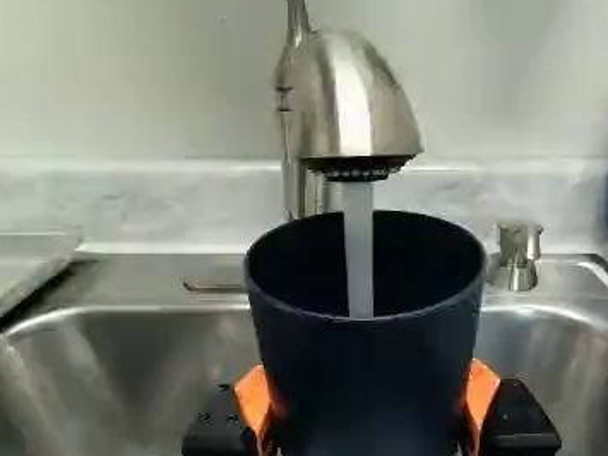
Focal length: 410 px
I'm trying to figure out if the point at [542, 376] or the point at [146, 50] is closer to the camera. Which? Of the point at [542, 376] and the point at [146, 50], the shallower in depth is the point at [542, 376].
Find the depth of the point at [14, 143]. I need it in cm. The estimated depth of the point at [14, 143] from the camera is 51.7 centimeters.
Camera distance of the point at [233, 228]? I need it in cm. The camera is separated from the point at [233, 228] by 48.7 centimeters.
